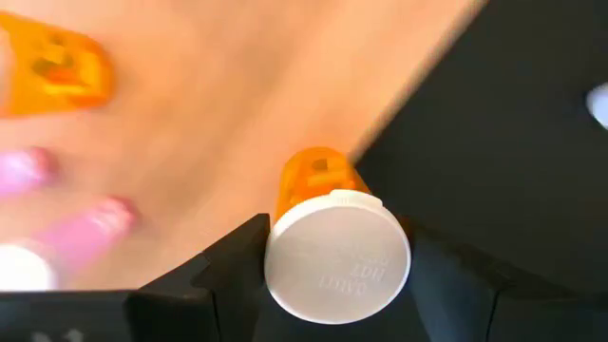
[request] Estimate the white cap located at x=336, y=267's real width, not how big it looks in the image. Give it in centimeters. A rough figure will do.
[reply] 4 cm
